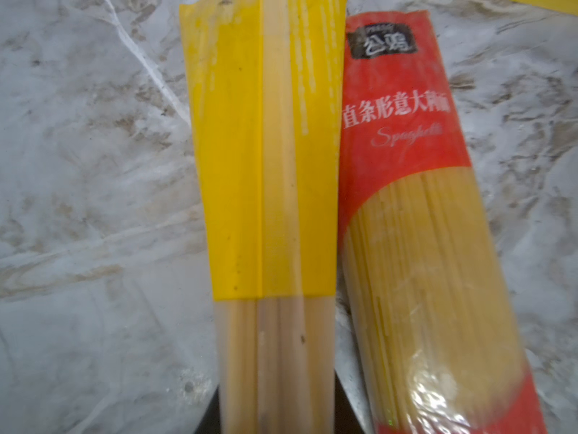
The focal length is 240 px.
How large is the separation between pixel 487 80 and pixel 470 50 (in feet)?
0.078

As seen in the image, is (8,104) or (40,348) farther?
(8,104)

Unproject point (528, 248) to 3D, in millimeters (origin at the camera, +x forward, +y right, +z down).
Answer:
(156, 152, 19)

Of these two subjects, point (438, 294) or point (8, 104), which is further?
point (8, 104)

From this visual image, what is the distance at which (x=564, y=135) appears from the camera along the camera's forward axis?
0.174m

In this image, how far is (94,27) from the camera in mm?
168

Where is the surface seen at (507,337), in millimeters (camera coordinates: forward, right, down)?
(120, 108, 56)

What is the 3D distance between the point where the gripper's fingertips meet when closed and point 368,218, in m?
0.077

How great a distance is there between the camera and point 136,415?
125 millimetres

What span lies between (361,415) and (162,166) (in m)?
0.180

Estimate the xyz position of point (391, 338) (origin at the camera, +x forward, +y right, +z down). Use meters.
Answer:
(0.114, 0.049, 0.054)

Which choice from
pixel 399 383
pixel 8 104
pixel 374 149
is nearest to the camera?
pixel 399 383

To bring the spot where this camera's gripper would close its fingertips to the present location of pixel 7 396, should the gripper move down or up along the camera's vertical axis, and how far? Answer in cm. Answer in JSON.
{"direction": "down", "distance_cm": 3.5}

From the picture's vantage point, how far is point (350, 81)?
13.8 cm

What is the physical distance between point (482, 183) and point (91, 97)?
0.854ft

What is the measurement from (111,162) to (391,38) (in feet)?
0.591

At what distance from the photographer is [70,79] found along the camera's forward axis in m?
0.160

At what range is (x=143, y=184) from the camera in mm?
149

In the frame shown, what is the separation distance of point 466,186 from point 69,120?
23.9 centimetres

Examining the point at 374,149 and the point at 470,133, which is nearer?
the point at 374,149

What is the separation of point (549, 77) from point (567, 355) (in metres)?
0.174

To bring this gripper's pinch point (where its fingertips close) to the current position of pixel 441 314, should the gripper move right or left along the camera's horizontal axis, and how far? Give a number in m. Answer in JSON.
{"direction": "right", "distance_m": 0.076}

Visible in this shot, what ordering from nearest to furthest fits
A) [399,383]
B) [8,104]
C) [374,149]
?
[399,383], [374,149], [8,104]

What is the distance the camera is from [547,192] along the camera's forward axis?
16.4 cm

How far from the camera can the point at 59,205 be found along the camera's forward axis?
0.144m

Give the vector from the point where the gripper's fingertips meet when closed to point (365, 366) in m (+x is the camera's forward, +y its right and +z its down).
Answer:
(0.029, 0.041, 0.015)

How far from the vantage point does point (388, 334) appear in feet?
0.377
